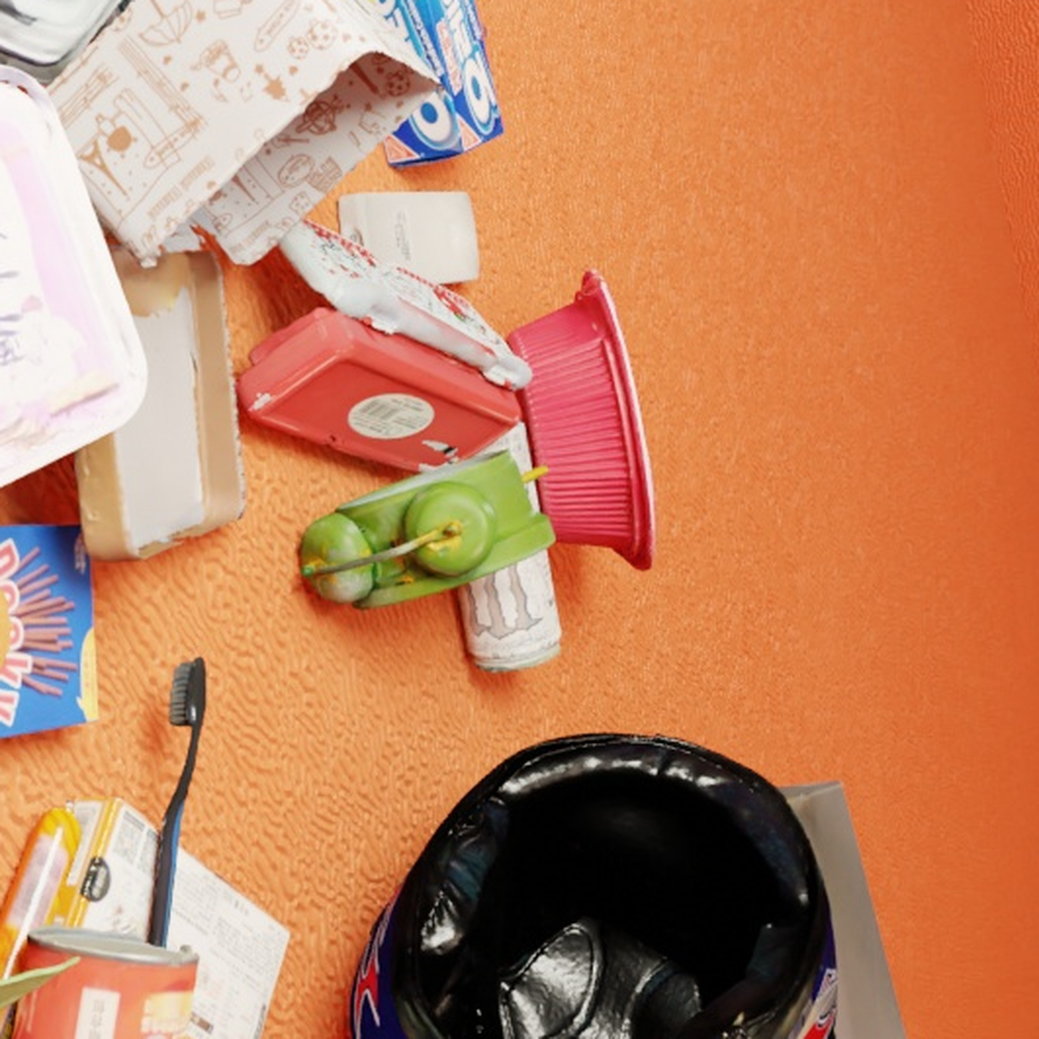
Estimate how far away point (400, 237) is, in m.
1.044
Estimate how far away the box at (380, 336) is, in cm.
96.3
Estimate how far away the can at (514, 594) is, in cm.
108.6
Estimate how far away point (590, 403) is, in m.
1.088
